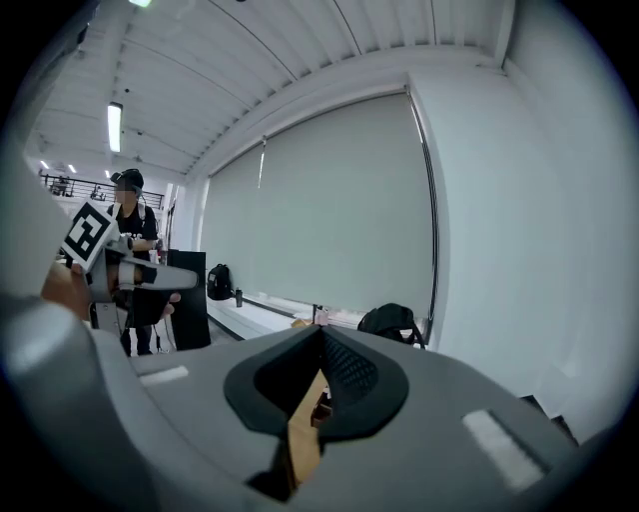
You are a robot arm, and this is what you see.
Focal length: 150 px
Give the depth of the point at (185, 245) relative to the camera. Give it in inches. The distance from the camera to the point at (185, 245) is 96.2 in.
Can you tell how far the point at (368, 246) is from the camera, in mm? The estimated depth of the point at (368, 246) from the camera is 1059 mm.
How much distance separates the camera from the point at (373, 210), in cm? In this image, the depth of the point at (373, 210) is roughly 104.5 cm.
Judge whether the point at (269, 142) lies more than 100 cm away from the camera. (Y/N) Y
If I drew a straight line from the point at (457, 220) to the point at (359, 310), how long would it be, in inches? The actual distance between the point at (457, 220) and the point at (359, 310) is close to 34.1 in.
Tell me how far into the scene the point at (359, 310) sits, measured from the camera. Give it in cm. From the lens, the point at (359, 310) is about 107.8 cm away.
